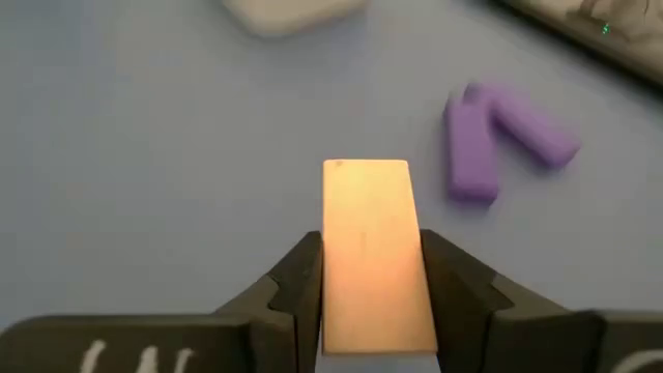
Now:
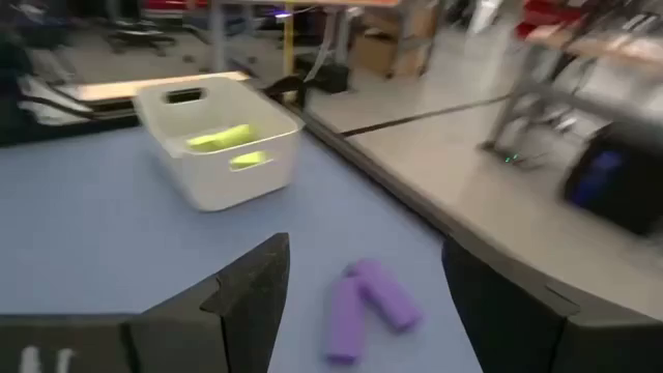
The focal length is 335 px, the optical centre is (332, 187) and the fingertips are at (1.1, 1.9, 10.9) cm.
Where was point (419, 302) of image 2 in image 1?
[571, 133]
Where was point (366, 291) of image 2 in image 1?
[498, 119]
